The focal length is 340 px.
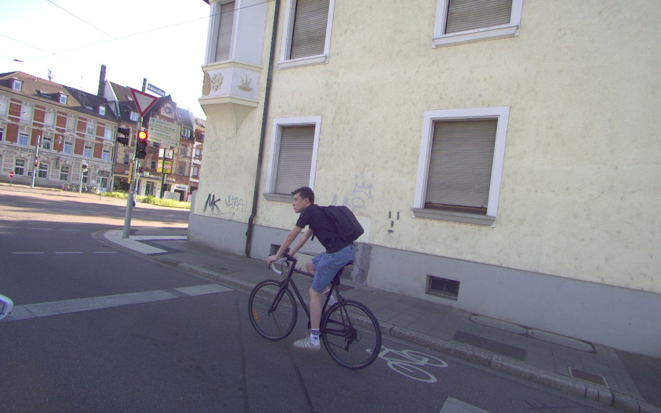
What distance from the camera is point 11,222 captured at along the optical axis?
1035 centimetres

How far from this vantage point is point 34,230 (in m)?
9.51

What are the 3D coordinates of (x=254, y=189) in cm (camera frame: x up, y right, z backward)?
(68, -208, -915)

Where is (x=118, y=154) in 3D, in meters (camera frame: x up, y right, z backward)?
(9.59, -34.51, -55.05)

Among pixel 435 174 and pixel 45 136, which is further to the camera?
pixel 45 136

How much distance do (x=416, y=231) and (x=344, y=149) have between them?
2.42 m

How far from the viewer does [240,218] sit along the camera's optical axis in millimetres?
9380

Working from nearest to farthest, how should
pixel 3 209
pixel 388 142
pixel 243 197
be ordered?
pixel 388 142, pixel 243 197, pixel 3 209

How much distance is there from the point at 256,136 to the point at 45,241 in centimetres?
566

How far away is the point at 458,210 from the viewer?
656 cm

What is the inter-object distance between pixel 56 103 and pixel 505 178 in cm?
6061

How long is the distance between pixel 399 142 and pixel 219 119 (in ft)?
18.1

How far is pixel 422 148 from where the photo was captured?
6.80 m

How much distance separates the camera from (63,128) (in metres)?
48.5

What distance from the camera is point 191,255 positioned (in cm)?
848

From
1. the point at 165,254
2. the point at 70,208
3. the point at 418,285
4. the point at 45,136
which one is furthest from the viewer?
the point at 45,136

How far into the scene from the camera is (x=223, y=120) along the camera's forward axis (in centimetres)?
974

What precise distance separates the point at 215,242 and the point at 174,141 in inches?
147

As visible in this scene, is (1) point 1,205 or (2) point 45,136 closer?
(1) point 1,205

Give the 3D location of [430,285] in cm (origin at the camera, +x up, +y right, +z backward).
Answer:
(-132, 194, -670)

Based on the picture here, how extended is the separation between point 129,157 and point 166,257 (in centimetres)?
5791

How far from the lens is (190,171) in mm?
66227

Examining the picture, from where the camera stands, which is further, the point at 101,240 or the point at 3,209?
the point at 3,209
